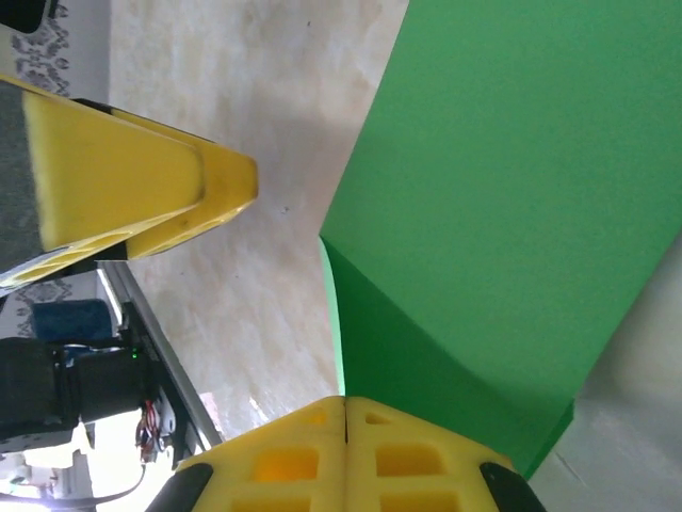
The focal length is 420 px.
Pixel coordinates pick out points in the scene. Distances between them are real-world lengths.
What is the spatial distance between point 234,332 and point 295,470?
0.654 ft

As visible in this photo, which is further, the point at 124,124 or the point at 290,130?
the point at 290,130

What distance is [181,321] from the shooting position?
0.341m

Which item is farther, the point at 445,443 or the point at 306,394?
the point at 306,394

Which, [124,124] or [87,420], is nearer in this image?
[124,124]

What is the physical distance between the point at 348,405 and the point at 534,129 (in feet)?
0.249

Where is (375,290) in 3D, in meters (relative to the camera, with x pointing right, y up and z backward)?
(0.011, -0.009, -0.129)

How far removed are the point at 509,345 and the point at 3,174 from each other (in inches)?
4.79

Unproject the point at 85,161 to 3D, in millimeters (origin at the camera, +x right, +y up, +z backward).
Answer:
(-58, 22, -94)

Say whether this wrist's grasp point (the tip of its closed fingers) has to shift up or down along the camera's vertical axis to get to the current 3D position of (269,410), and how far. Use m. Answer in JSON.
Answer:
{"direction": "down", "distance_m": 0.048}

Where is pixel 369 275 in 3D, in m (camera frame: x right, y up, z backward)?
(0.009, -0.005, -0.131)

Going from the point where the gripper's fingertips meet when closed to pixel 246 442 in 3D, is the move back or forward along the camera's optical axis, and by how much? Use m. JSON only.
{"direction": "back", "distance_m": 0.023}

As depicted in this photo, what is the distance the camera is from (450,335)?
0.112 meters

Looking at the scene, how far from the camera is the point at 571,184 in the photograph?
0.303ft

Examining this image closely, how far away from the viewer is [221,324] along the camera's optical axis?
10.98 inches

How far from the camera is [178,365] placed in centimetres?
35.7

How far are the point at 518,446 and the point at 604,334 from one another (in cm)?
3.4

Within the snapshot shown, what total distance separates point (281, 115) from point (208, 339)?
6.77 inches

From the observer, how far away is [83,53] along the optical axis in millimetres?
522

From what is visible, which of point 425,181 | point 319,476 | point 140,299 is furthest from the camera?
point 140,299

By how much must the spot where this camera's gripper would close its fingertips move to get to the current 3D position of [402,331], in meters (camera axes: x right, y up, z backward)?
(0.017, 0.015, -0.029)

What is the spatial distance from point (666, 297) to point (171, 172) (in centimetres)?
11.8

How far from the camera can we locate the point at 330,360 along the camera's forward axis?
18.5cm

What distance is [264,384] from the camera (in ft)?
0.774

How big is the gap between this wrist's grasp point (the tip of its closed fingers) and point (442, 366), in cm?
3.4

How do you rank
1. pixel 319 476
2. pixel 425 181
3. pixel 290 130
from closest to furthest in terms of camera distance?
pixel 319 476 → pixel 425 181 → pixel 290 130

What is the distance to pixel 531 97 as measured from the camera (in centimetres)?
9.9
